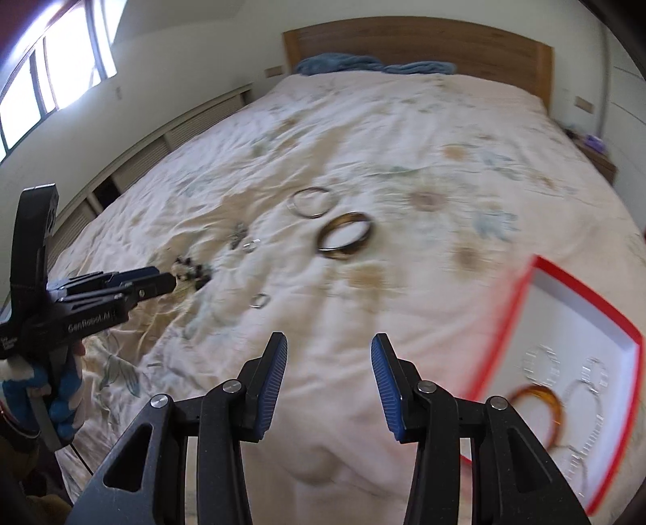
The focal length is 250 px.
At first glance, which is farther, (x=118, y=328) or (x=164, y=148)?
(x=164, y=148)

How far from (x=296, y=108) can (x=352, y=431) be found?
976mm

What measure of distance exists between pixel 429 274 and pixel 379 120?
512mm

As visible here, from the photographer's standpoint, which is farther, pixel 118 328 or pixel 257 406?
pixel 118 328

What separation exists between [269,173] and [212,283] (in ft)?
0.71

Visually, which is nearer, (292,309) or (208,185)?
(292,309)

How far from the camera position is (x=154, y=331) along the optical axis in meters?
0.26

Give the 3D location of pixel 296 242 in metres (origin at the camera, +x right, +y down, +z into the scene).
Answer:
(-0.040, -0.042, 0.313)

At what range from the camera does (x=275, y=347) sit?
104 mm

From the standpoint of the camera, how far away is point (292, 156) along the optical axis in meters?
0.42

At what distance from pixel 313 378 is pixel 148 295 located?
15.8cm

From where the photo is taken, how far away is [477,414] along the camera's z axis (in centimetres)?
6.1

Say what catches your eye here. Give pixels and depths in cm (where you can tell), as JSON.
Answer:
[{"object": "blue cloth", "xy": [343, 65], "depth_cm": 101.3}, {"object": "red box", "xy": [606, 307]}, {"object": "wooden headboard", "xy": [420, 45]}, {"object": "amber bangle", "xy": [537, 408]}]

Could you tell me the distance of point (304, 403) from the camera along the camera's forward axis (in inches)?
7.60

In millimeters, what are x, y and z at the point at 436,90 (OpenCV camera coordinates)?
(460, -792, 775)

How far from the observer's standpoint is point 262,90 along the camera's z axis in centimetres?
168.3

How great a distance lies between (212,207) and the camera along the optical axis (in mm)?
366

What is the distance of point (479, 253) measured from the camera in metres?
0.24
